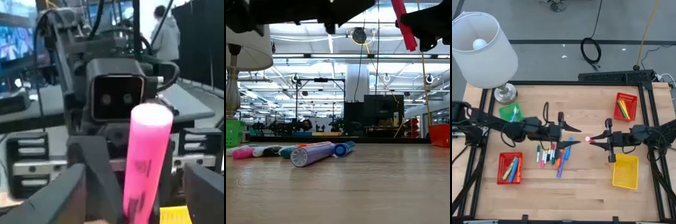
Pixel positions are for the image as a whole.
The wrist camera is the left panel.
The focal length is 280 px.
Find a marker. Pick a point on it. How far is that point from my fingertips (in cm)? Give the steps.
Where the fingertips would meet: at (131, 172), depth ≈ 11.0 cm
Marker: at (139, 173), depth ≈ 13.8 cm
Ahead = object depth - fingertip depth = 13.8 - 11.0 = 2.8 cm
Right of the fingertips ≈ 0.7 cm
Down from the fingertips ≈ 0.5 cm
Distance = √(ahead² + right² + down²) = √(2.8² + 0.7² + 0.5²) = 2.9 cm
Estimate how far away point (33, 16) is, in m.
1.308
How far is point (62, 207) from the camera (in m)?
0.072
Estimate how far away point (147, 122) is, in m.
0.123
